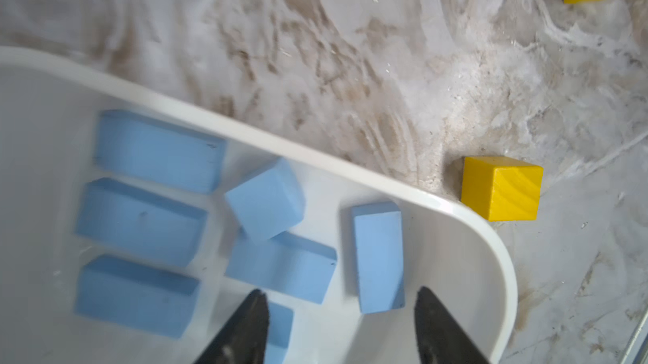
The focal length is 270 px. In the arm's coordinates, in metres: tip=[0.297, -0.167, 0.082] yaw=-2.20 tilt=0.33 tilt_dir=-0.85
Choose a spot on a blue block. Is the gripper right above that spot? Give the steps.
Blue block: at (138, 222)
Going straight down, the gripper lands at: (333, 214)
Offset right in the image ~ -0.106 m
Offset up in the image ~ 0.006 m, after correcting for the viewing angle (in raw pixels, the point is below the landing spot)
Image right, in the arm's axes = (cos(yaw), sin(yaw)) = (cos(-2.20), sin(-2.20)) = (-0.589, -0.808)
Image up, in the arm's axes = (-sin(yaw), cos(yaw)) = (0.808, -0.589)
Move = offset right * image right + offset up * image up = -0.106 * (-0.589, -0.808) + 0.006 * (0.808, -0.589) = (0.067, 0.082) m
New position = tip + move = (0.297, -0.167) + (0.067, 0.082) = (0.364, -0.085) m
Distance to move = sqrt(0.067**2 + 0.082**2) = 0.106 m
Lined up (within 0.02 m)? 0.106 >= 0.02, so no
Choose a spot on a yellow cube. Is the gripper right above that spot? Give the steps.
Yellow cube: at (502, 181)
Going straight down, the gripper lands at: (333, 214)
Offset right in the image ~ 0.091 m
Offset up in the image ~ 0.026 m
Image right, in the arm's axes = (cos(yaw), sin(yaw)) = (cos(-2.20), sin(-2.20)) = (-0.589, -0.808)
Image up, in the arm's axes = (-sin(yaw), cos(yaw)) = (0.808, -0.589)
Move = offset right * image right + offset up * image up = 0.091 * (-0.589, -0.808) + 0.026 * (0.808, -0.589) = (-0.033, -0.089) m
New position = tip + move = (0.297, -0.167) + (-0.033, -0.089) = (0.264, -0.256) m
Distance to move = sqrt((-0.033)**2 + (-0.089)**2) = 0.095 m
Lined up (within 0.02 m)? 0.095 >= 0.02, so no
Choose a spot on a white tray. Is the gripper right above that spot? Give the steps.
White tray: at (29, 267)
Going straight down, the gripper lands at: (333, 214)
Offset right in the image ~ -0.168 m
Offset up in the image ~ -0.017 m
Image right, in the arm's axes = (cos(yaw), sin(yaw)) = (cos(-2.20), sin(-2.20)) = (-0.589, -0.808)
Image up, in the arm's axes = (-sin(yaw), cos(yaw)) = (0.808, -0.589)
Move = offset right * image right + offset up * image up = -0.168 * (-0.589, -0.808) + (-0.017) * (0.808, -0.589) = (0.085, 0.146) m
New position = tip + move = (0.297, -0.167) + (0.085, 0.146) = (0.382, -0.021) m
Distance to move = sqrt(0.085**2 + 0.146**2) = 0.169 m
Lined up (within 0.02 m)? 0.169 >= 0.02, so no
